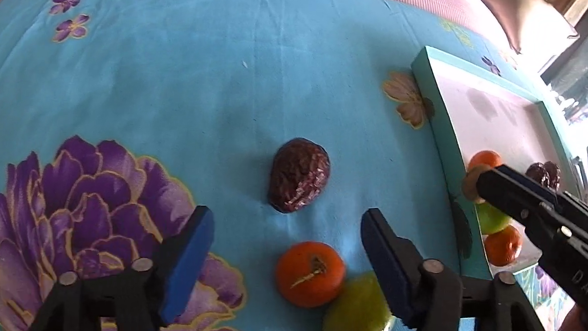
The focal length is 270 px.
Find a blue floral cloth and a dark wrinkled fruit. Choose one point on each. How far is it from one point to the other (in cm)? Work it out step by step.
Blue floral cloth: at (118, 96), depth ≈ 17.1 cm
Dark wrinkled fruit: at (301, 162), depth ≈ 15.1 cm
Gap in the image plane ≈ 13.7 cm
Depth gap = 17.1 - 15.1 = 2.0 cm
Distance = sqrt(gap in the image plane^2 + depth gap^2) = sqrt(13.7^2 + 2.0^2) = 13.8 cm
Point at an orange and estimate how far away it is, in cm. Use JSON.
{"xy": [311, 271], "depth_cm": 12.0}
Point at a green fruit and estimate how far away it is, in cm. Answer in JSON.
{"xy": [358, 319], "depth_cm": 10.9}
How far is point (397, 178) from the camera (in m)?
0.192
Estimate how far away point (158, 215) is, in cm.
13.8
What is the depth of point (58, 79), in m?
0.161
